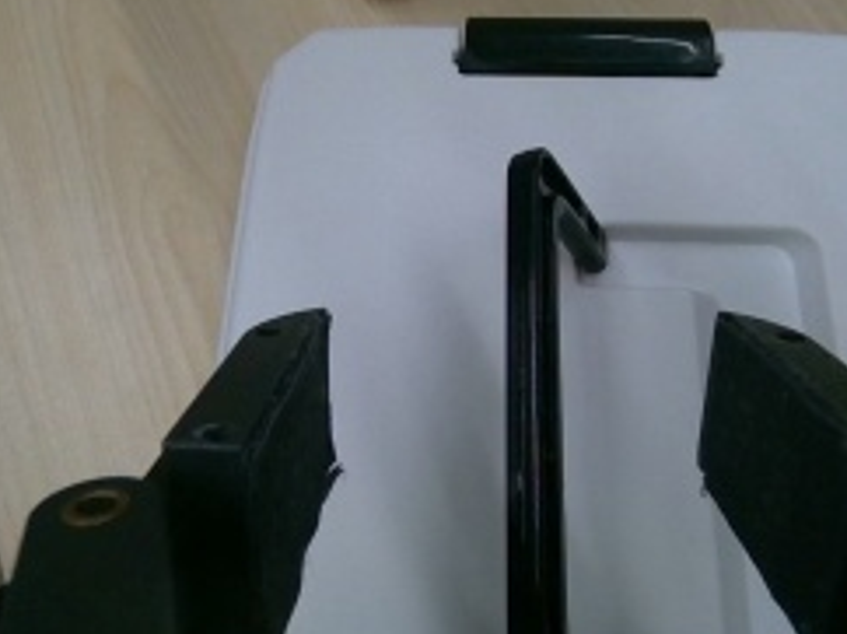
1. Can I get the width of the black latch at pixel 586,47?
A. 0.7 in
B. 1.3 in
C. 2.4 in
A
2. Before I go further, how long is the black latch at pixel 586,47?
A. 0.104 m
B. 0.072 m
B
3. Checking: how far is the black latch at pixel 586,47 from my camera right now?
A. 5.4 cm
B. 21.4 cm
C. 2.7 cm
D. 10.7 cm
B
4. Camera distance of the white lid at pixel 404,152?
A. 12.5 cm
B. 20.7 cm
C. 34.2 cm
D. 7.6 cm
B
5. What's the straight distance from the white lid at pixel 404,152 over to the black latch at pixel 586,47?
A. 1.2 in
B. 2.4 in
B
